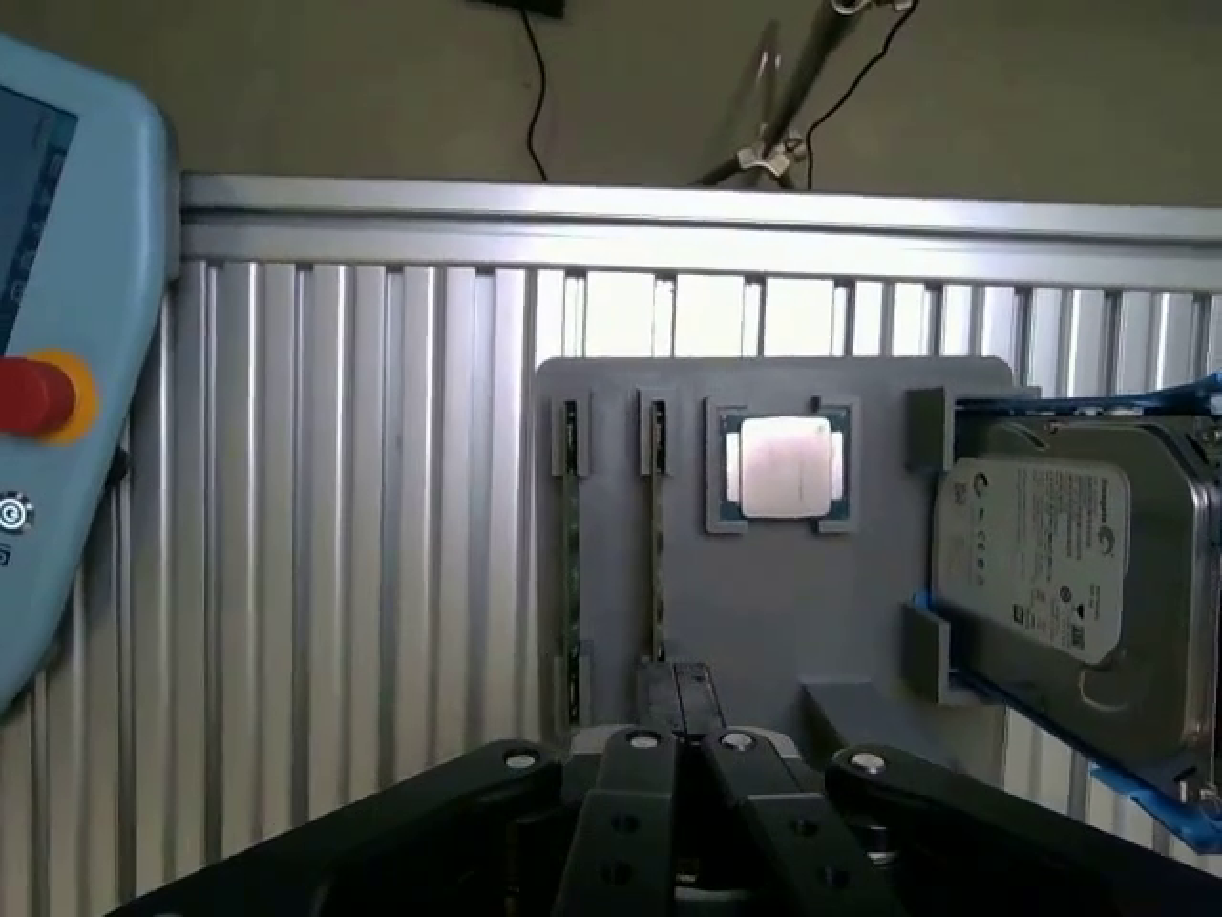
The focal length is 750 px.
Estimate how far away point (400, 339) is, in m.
0.33
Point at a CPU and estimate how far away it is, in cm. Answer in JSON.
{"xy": [783, 469], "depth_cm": 31.4}
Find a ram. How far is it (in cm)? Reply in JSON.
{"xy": [653, 537], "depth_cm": 32.4}
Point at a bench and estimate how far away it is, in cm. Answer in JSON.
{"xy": [346, 537], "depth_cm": 33.6}
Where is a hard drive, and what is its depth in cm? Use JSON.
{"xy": [1060, 554], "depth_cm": 23.6}
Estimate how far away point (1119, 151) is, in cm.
114.6
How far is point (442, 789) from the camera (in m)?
0.09
